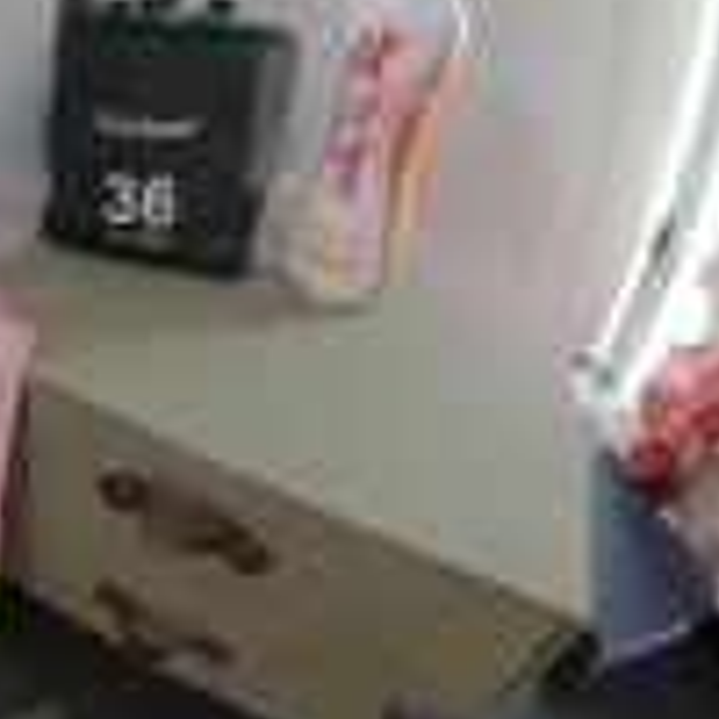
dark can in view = 0
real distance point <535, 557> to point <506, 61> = 19.0 inches
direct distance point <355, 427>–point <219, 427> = 2.5 inches
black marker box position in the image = <161, 133>
